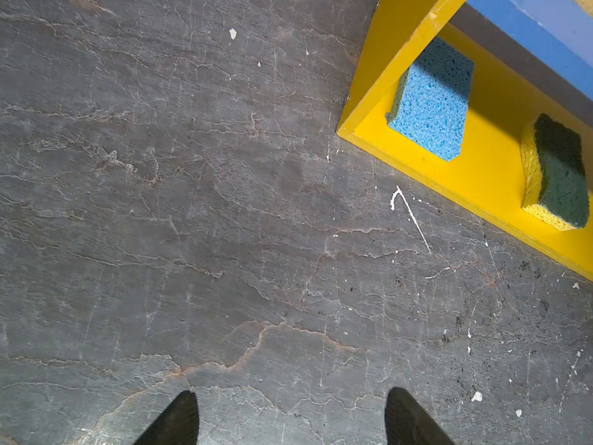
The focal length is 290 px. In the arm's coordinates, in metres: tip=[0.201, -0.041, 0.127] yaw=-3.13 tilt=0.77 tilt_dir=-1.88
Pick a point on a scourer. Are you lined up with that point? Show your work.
Scourer: pixel (556, 194)
Going straight down, the gripper lands at: (238, 365)
Gap right in the picture ≈ 0.323 m
Gap up in the picture ≈ 0.150 m
Picture right, in the arm's axes = (cos(yaw), sin(yaw)) = (cos(-3.13), sin(-3.13)) = (-1.000, -0.012)
Picture up, in the arm's axes = (-sin(yaw), cos(yaw)) = (0.012, -1.000)
Move = gap right × picture right + gap up × picture up = 0.323 × (-1.000, -0.012) + 0.150 × (0.012, -1.000) = (-0.321, -0.154) m
Target = tip + move = (0.201, -0.041) + (-0.321, -0.154) = (-0.120, -0.195) m
Length of the move = √((-0.321)² + (-0.154)²) = 0.356 m
Lined up (within 0.02 m)? 0.356 ≥ 0.02, so no
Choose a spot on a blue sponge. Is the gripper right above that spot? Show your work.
Blue sponge: pixel (427, 117)
Going straight down, the gripper lands at: (238, 365)
Gap right in the picture ≈ 0.167 m
Gap up in the picture ≈ 0.208 m
Picture right, in the arm's axes = (cos(yaw), sin(yaw)) = (cos(-3.13), sin(-3.13)) = (-1.000, -0.012)
Picture up, in the arm's axes = (-sin(yaw), cos(yaw)) = (0.012, -1.000)
Move = gap right × picture right + gap up × picture up = 0.167 × (-1.000, -0.012) + 0.208 × (0.012, -1.000) = (-0.165, -0.210) m
Target = tip + move = (0.201, -0.041) + (-0.165, -0.210) = (0.036, -0.251) m
Length of the move = √((-0.165)² + (-0.210)²) = 0.267 m
Lined up (within 0.02 m)? 0.267 ≥ 0.02, so no
